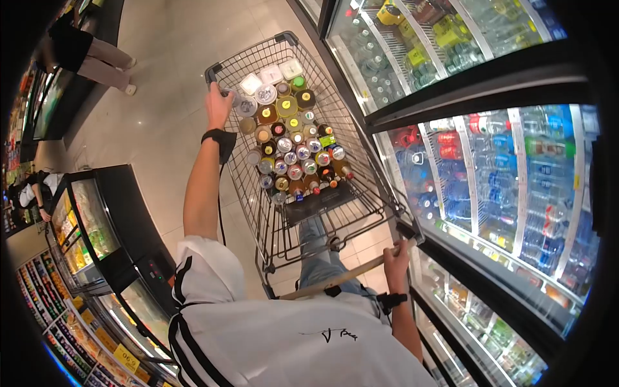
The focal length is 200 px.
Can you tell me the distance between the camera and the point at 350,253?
1.467 metres

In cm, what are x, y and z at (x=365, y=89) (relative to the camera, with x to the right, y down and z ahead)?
(33.7, -52.9, 94.2)

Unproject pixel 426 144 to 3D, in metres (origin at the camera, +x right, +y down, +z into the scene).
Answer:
(0.590, -0.202, 0.798)

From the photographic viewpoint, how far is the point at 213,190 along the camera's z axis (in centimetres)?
37.1

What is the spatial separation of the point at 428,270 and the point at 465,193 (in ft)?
2.171

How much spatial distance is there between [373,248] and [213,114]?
1447 millimetres

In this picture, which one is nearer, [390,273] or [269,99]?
[390,273]

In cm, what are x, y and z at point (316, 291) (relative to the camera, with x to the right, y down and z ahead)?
(3.9, 31.1, 53.2)

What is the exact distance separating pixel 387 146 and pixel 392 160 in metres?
0.084

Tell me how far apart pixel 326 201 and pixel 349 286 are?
0.325 metres

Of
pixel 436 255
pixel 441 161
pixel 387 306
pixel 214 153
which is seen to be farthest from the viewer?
pixel 441 161

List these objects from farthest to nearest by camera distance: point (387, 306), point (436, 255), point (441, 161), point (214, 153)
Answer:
point (441, 161), point (436, 255), point (387, 306), point (214, 153)

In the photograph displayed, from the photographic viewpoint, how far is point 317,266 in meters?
0.697

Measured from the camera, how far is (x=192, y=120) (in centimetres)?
132.3

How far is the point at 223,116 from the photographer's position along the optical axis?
434 mm

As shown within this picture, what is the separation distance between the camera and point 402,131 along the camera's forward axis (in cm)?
100.9

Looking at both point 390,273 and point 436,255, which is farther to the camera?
point 436,255

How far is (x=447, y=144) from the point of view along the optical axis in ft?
2.295

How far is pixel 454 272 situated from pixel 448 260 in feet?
0.211

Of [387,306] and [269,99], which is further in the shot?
[269,99]

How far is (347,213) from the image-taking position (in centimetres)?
122.9

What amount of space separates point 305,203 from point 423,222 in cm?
73.7

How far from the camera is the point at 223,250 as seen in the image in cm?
25.8
